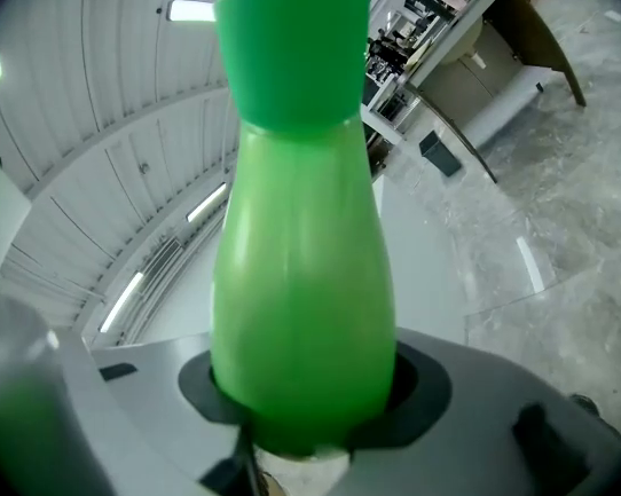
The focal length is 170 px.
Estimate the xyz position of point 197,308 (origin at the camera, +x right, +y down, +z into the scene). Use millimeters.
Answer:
(-2519, 1389, 3424)

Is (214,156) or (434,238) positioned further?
(214,156)

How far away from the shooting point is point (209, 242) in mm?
4126

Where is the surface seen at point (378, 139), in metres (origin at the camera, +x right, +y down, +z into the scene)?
(1.308, -2.078, 2.814)

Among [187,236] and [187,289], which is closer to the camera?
[187,289]

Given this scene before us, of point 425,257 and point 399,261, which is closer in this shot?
point 399,261

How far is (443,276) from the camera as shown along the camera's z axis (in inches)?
25.57

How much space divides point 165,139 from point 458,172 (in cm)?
337.0

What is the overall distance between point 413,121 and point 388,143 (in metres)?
0.609

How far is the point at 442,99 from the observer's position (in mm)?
731

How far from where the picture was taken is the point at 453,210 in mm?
937

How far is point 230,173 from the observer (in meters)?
3.996

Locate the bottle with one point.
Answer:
[304, 264]

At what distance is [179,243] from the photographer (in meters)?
3.229

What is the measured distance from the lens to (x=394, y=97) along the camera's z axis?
7.692 ft

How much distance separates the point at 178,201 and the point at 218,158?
1.332 metres

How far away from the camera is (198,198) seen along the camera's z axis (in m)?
3.330

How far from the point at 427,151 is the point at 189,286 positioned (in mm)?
4723
